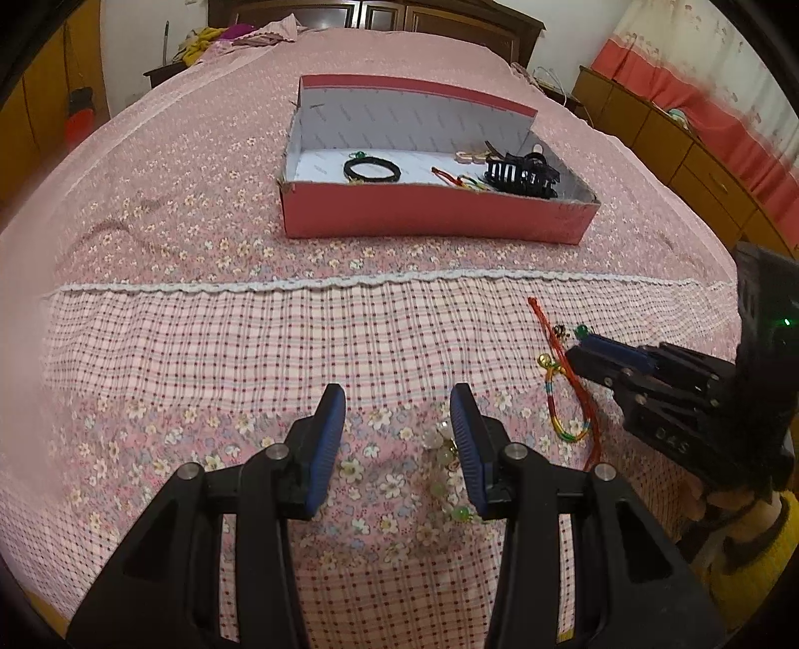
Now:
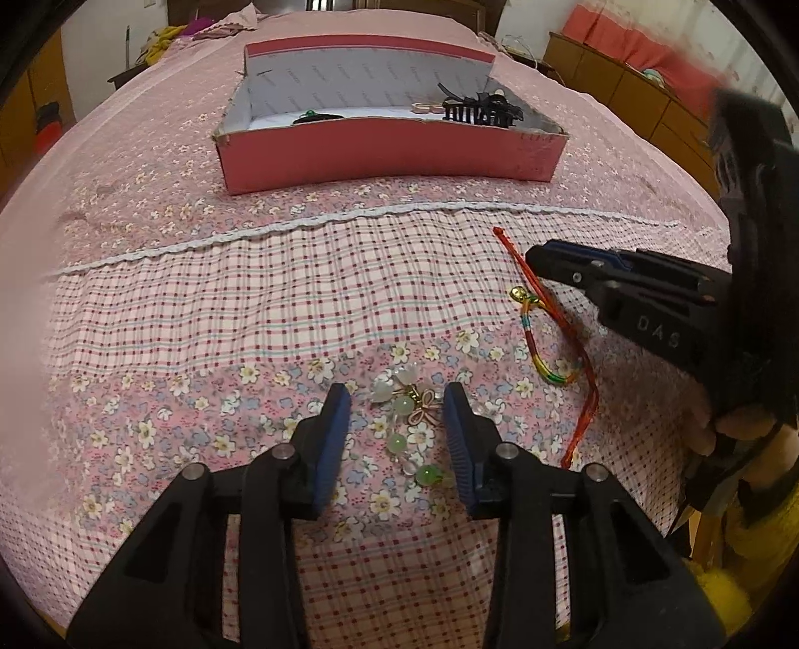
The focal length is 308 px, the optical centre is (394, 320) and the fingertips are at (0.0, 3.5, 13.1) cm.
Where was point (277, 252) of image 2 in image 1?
[337, 306]
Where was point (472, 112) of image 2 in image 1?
[513, 170]
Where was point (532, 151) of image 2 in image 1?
[567, 219]
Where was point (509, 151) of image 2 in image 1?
[546, 219]
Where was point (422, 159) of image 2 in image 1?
[469, 224]
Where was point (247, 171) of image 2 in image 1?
[308, 219]
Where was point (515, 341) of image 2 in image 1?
[539, 404]
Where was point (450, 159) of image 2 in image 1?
[494, 225]
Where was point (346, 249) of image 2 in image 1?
[402, 312]
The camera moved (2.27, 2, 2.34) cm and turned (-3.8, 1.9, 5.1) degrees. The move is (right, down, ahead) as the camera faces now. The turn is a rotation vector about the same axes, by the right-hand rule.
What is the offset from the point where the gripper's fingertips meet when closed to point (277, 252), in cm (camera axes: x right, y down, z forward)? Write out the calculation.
Same point in image 1: (337, 306)
Lens distortion: too large to triangulate
Depth by eye ≈ 15.4 cm
Right of the camera ≈ -6.3 cm
Down from the camera ≈ -3.6 cm
From the fingertips = (right, down, depth) − fingertips = (-6.3, -3.6, 15.4) − (0.0, 3.5, 13.1) = (-6.3, -7.1, 2.3) cm
Between the fingers? no
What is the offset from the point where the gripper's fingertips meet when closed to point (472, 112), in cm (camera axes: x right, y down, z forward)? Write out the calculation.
Same point in image 1: (513, 170)
Lens distortion: too large to triangulate
Depth by eye ≈ 23.6 cm
Right of the camera ≈ 7.3 cm
Down from the camera ≈ -19.7 cm
From the fingertips = (right, down, depth) − fingertips = (7.3, -19.7, 23.6) − (0.0, 3.5, 13.1) = (7.3, -23.2, 10.5) cm
Between the fingers? no
